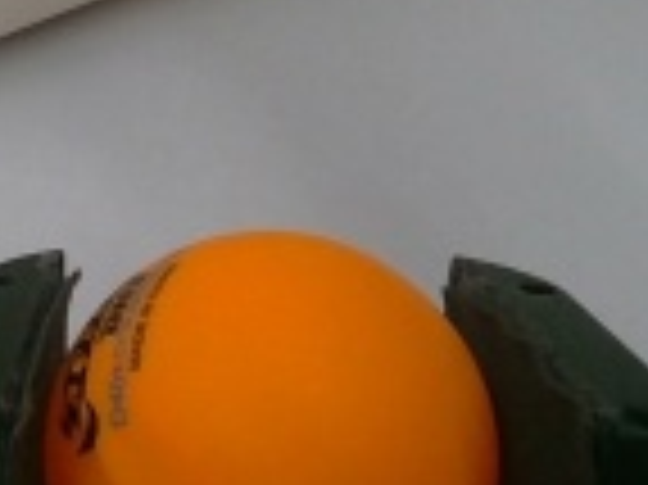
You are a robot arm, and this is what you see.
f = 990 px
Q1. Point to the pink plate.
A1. Pink plate not visible

